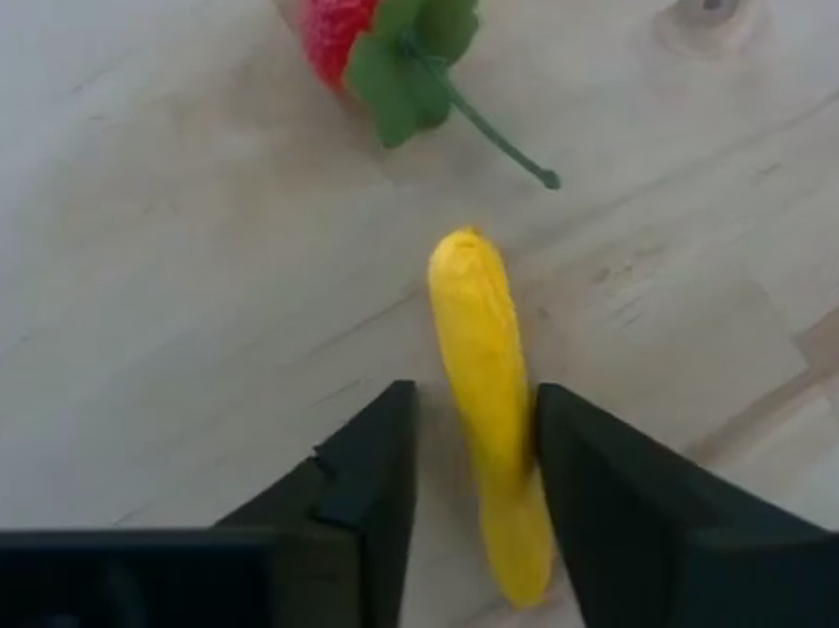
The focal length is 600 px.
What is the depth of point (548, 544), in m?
0.106
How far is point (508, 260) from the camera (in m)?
0.106
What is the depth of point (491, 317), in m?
0.096
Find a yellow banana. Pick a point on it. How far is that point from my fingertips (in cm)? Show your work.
Where the fingertips would meet: pixel (479, 408), depth ≈ 11.0 cm
Yellow banana: pixel (486, 400), depth ≈ 9.8 cm
Forward = object depth − fingertip depth = 9.8 − 11.0 = -1.2 cm
Right of the fingertips ≈ 0.0 cm
Down from the fingertips ≈ -0.3 cm
Distance = √(forward² + right² + down²) = √((-1.2)² + 0.0² + (-0.3)²) = 1.2 cm
